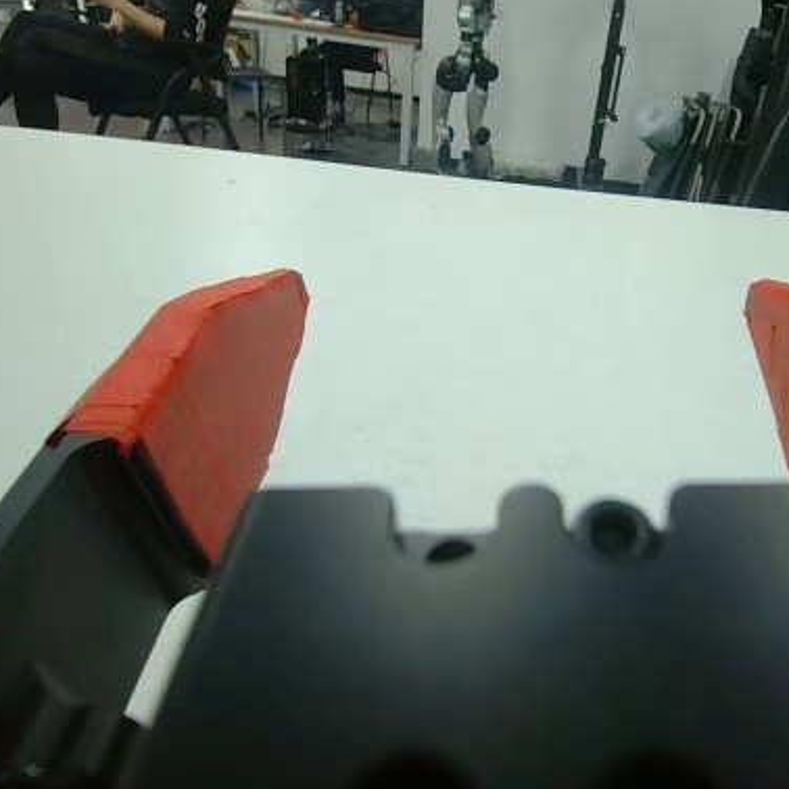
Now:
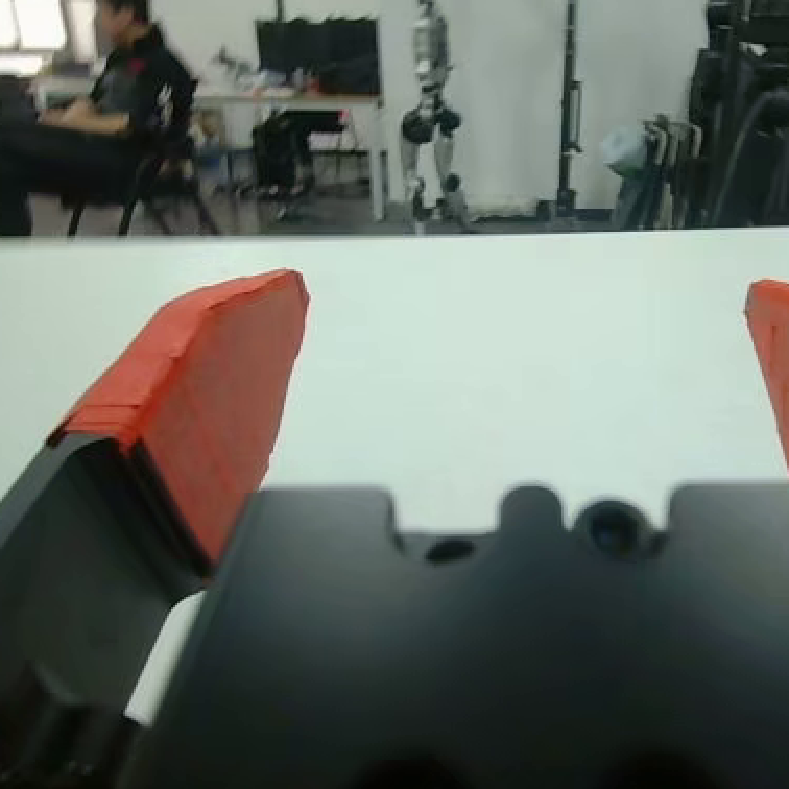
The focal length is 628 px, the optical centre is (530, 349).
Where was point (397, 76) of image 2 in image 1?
[438, 19]
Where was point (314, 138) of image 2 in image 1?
[348, 75]
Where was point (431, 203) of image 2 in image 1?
[457, 154]
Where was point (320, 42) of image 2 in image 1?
out of view
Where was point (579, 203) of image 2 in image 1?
[607, 174]
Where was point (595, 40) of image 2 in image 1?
[645, 6]
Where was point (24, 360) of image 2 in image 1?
[17, 248]
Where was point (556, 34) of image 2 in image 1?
out of view
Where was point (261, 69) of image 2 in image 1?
out of view
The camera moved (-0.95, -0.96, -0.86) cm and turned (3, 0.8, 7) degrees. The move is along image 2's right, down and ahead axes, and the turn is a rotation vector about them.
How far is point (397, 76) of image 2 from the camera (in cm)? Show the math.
Match in image 1: (438, 19)
Lens distortion: small
Without the rotation = (438, 19) rotated by (-3, -0.8, -7) degrees = (395, 73)
Disparity in y = 73 - 76 = -3 px, too small to triangulate
Depth by eye ≈ 312.2 cm
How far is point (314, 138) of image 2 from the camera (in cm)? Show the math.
Match in image 1: (348, 75)
Lens distortion: small
Without the rotation = (348, 75) rotated by (-3, -0.8, -7) degrees = (313, 136)
Disparity in y = 136 - 138 = -2 px, too small to triangulate
Depth by eye ≈ 385.7 cm
